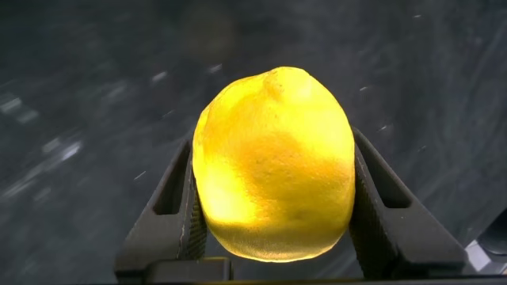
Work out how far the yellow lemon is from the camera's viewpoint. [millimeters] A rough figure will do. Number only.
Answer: 74
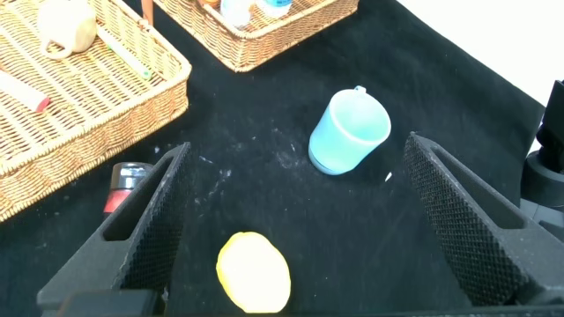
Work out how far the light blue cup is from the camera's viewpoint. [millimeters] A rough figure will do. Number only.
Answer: 337
